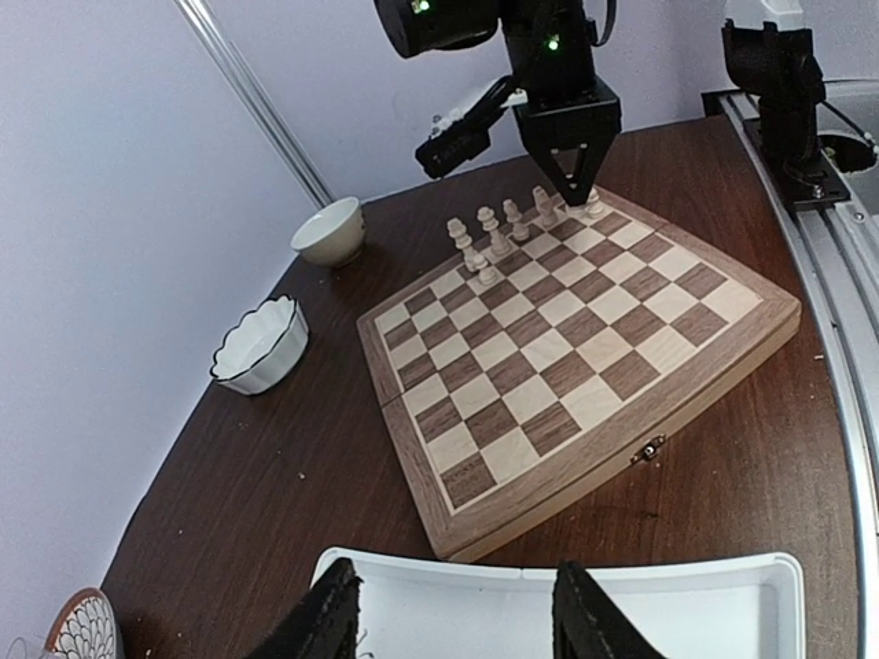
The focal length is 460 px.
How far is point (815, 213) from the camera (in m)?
0.313
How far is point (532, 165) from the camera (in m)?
0.604
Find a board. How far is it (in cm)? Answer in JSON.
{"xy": [526, 385], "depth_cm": 31.3}
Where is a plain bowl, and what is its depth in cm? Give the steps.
Pixel: (331, 239)
Opposite edges: (308, 261), (361, 208)
Size in pixels = √((361 - 308)² + (261 - 208)²) = 75 px
Actual size ≈ 10.2 cm
Distance = focal length · actual size / size in pixels = 460 · 10.2 / 75 = 62.6 cm
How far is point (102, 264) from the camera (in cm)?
49.8
